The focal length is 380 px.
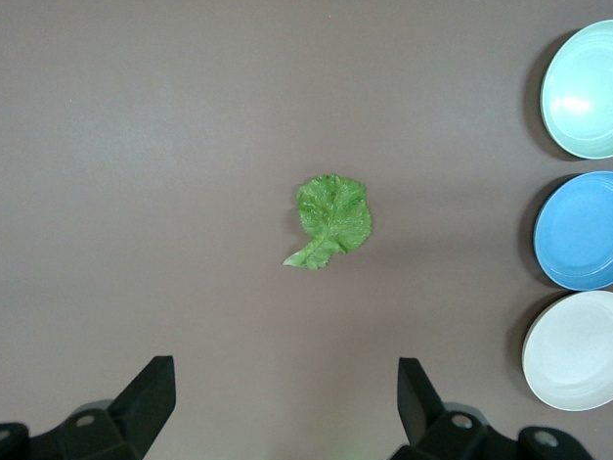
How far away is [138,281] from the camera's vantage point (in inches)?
23.67

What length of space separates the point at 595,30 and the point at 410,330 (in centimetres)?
53.6

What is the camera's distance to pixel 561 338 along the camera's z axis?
0.65 m

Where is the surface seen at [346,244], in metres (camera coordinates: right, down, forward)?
(0.064, 0.023, 0.601)

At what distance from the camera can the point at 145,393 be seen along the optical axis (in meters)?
0.12

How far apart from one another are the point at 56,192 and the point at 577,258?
842 mm

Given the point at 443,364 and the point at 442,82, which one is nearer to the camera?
the point at 442,82

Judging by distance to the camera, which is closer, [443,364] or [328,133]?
[328,133]

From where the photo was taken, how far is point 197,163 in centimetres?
57.5

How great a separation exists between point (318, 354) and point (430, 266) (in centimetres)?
24.1

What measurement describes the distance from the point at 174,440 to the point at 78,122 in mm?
545

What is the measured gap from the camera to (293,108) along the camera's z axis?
569mm

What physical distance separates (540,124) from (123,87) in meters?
0.64

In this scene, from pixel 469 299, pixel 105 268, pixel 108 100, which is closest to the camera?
pixel 108 100

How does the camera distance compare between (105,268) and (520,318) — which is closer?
(105,268)

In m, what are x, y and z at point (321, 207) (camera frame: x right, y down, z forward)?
(0.023, -0.034, 0.590)

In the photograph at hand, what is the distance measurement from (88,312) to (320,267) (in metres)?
0.38

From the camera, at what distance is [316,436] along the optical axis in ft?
2.20

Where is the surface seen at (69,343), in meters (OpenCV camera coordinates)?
(-0.385, 0.184, 0.612)

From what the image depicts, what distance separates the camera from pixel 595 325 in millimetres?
654

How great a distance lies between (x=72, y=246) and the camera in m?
0.58

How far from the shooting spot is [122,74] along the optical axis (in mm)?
546

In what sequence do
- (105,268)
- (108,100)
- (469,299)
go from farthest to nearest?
(469,299) > (105,268) > (108,100)
